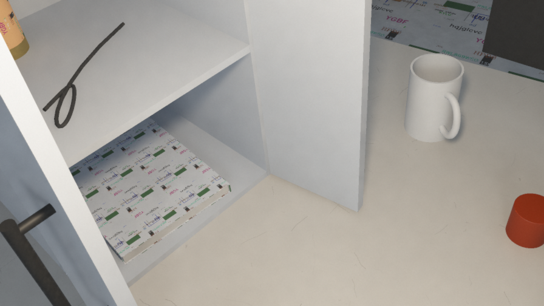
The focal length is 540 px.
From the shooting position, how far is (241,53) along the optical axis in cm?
61.4

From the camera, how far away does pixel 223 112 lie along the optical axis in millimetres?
756

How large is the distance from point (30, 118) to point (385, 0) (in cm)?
234.2

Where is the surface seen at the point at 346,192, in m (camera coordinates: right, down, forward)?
(0.095, 0.050, 0.692)

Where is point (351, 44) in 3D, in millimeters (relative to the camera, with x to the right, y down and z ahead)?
(79, -107, 535)

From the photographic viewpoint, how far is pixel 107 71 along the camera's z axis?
605mm

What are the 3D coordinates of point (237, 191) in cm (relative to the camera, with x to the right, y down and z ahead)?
(-4.8, 5.3, 74.0)

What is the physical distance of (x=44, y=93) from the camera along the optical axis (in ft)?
1.917

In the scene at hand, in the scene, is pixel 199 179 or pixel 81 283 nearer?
pixel 81 283

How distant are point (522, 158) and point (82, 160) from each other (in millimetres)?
625

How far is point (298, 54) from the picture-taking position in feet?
1.929

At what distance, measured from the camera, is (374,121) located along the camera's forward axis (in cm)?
83.2

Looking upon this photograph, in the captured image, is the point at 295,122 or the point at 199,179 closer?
the point at 295,122

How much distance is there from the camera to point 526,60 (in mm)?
727

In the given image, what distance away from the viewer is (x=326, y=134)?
2.110 ft

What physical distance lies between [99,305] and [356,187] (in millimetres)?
329

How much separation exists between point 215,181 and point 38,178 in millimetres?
394

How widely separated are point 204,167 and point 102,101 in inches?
8.68

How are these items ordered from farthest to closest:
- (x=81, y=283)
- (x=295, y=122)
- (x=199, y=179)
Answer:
1. (x=199, y=179)
2. (x=295, y=122)
3. (x=81, y=283)

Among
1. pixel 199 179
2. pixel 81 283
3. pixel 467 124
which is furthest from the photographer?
pixel 467 124

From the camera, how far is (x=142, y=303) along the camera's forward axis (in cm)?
63.9

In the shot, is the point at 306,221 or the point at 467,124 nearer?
the point at 306,221

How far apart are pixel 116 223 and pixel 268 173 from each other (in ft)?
0.710
